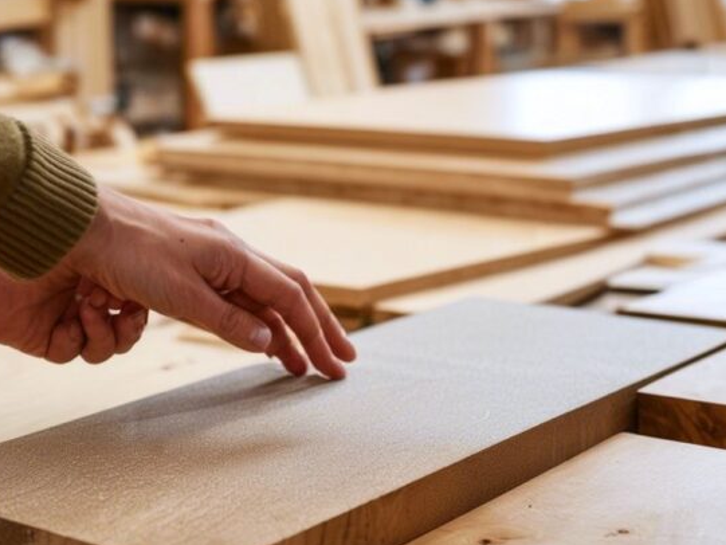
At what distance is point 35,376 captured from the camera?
158 cm

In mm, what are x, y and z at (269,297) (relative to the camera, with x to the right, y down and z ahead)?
(-85, 22, 1348)

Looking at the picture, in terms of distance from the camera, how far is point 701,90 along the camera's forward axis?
324 cm

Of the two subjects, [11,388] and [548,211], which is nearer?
[11,388]

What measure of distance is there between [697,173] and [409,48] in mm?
5282

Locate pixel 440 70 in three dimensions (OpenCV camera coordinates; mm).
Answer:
(420, -1090, 7974)

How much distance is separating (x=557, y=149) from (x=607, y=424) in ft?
3.53

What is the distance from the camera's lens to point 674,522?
1165mm

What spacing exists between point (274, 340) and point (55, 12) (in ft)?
13.5

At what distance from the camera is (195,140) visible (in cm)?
286

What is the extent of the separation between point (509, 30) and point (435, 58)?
4.85 ft

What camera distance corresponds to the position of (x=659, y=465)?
1.31 m

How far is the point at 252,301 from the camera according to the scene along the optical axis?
4.49 ft

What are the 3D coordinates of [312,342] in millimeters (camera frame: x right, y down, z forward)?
(-48, 67, 1407)

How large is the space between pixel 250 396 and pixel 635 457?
36 centimetres

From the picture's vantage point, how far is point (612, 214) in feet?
7.46

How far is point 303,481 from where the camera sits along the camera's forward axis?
1156mm

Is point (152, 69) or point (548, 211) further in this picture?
point (152, 69)

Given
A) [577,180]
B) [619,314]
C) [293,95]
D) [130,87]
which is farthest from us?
[130,87]

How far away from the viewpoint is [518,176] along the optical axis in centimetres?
233

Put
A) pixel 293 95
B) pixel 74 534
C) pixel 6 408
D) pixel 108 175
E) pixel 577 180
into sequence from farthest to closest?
1. pixel 293 95
2. pixel 108 175
3. pixel 577 180
4. pixel 6 408
5. pixel 74 534

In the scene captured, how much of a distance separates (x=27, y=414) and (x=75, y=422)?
13cm

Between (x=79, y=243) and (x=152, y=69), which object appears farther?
(x=152, y=69)
